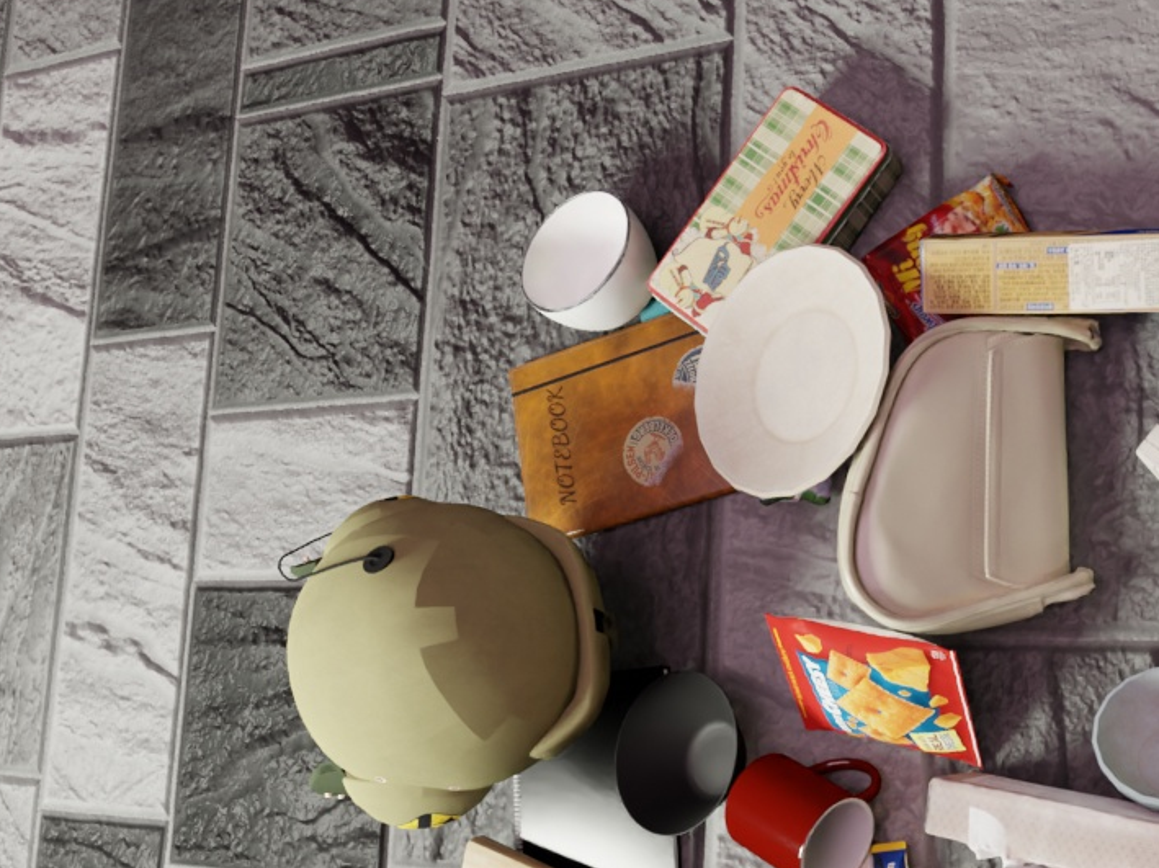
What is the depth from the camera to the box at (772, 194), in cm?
119.1
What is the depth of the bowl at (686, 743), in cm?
114.6
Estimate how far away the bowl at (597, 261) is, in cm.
125.1
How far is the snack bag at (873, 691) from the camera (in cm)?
107.0
